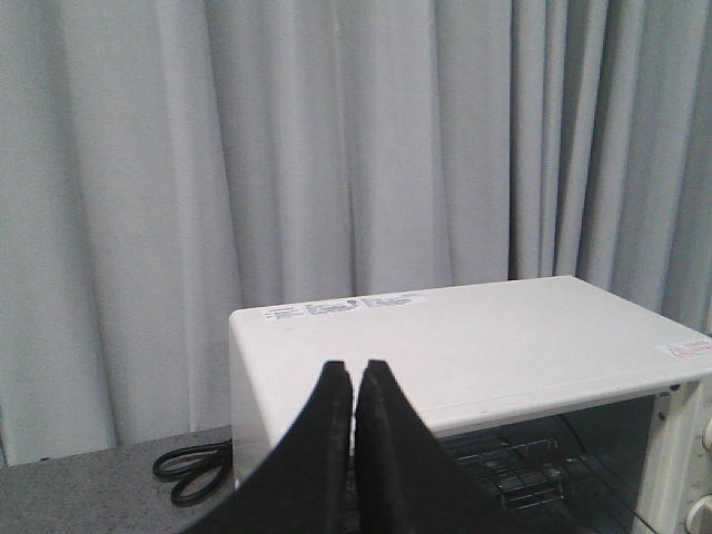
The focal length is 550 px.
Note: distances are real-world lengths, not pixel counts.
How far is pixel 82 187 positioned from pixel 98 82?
105mm

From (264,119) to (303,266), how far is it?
0.175 meters

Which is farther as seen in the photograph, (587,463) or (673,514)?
(587,463)

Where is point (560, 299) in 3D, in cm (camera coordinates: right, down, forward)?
(19.0, 5.1, 51.6)

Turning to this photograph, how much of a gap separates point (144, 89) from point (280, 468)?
55.7 centimetres

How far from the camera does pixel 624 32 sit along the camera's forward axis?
767mm

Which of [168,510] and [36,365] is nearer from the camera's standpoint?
[168,510]

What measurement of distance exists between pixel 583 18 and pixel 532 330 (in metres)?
0.503

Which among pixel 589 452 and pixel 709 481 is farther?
pixel 589 452

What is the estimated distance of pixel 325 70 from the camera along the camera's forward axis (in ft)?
2.058

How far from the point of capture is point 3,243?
1.728ft

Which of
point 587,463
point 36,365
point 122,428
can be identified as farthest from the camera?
point 122,428

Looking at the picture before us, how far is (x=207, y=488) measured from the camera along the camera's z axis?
0.545m

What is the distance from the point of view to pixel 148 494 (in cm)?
54.6

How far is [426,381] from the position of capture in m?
0.358

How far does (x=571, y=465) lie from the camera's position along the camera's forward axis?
49.9 cm

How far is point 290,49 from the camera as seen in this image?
588mm

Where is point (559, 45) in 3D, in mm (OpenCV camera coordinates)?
(264, -260, 721)

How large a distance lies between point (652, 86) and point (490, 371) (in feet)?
2.131

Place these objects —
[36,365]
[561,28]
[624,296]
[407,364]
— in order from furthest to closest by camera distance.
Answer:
1. [624,296]
2. [561,28]
3. [36,365]
4. [407,364]

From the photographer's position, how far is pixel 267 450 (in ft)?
1.023

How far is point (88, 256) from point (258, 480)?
1.878 ft

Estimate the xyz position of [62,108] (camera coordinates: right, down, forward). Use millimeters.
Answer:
(-284, -132, 535)
